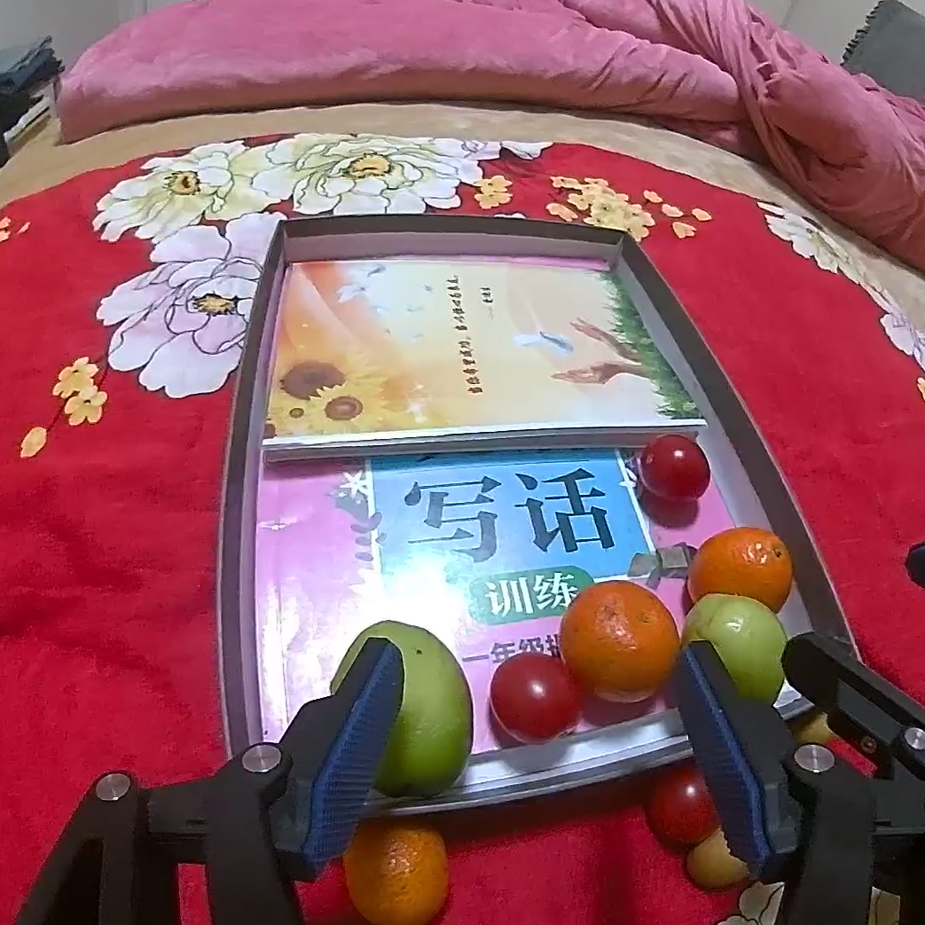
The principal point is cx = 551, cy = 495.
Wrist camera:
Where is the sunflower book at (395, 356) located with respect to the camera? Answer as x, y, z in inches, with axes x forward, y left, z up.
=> (9.8, 2.8, 2.9)
